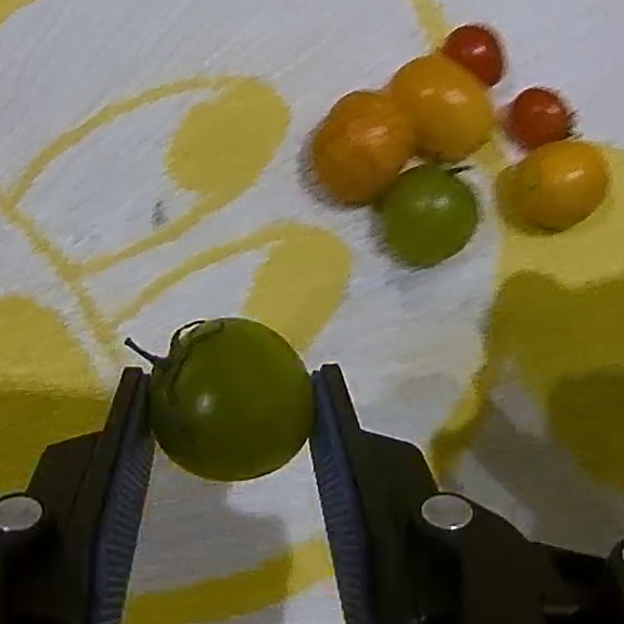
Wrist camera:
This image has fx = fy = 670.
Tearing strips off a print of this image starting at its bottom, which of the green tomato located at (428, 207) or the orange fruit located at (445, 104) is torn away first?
The green tomato.
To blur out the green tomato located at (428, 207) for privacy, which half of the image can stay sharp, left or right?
Left.
